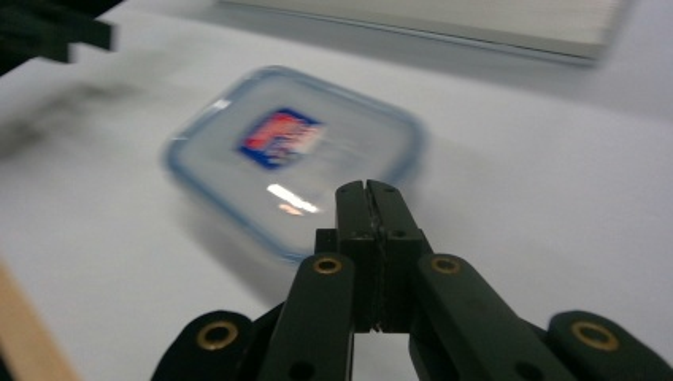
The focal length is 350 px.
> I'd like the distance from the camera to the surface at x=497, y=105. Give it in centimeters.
22.4 centimeters
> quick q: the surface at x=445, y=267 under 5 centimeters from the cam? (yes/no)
no
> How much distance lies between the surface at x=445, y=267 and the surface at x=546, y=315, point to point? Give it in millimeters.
112 millimeters
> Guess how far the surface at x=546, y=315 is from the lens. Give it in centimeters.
14.9 centimeters
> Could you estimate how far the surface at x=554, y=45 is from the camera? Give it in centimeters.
22.9 centimeters
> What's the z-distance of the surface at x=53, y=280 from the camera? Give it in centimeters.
22.1 centimeters
